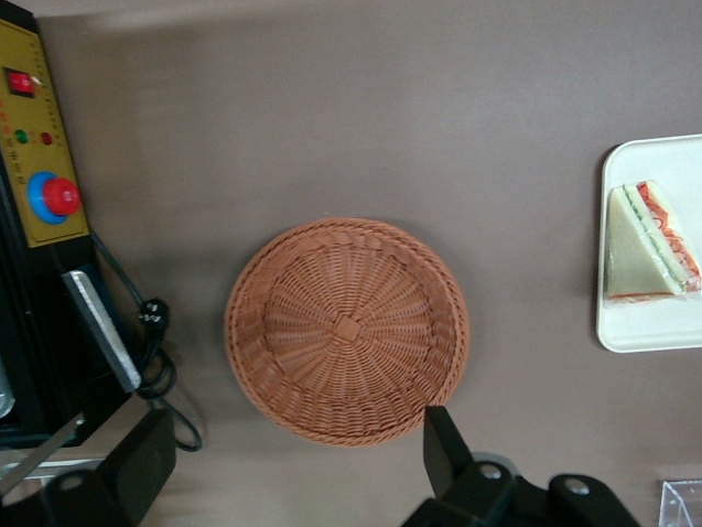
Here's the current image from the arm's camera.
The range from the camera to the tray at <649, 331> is 0.547 metres.
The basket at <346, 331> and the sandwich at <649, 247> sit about 0.361 metres from each other.
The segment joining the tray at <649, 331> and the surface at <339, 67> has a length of 0.512 metres.
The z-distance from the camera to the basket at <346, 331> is 0.553 metres.
